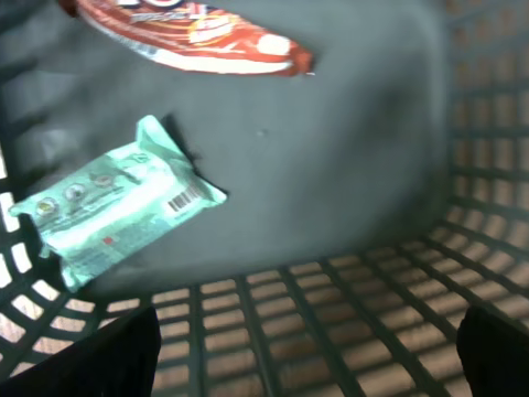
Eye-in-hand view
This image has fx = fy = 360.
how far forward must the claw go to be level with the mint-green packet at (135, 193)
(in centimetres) Around 15.3 centimetres to go.
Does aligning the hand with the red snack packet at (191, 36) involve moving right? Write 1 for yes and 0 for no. 0
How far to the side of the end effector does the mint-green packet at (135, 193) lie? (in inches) Maybe 4.7 inches left.
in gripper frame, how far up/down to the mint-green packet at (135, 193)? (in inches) Shift 1.3 inches down.
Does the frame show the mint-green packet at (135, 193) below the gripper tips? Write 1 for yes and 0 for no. 0.
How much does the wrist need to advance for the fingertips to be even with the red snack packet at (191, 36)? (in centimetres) Approximately 21.5 centimetres.
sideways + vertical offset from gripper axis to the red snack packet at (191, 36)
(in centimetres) Move 8.5 centimetres left and 6.4 centimetres up.
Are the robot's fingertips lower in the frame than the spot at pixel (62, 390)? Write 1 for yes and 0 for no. 0.
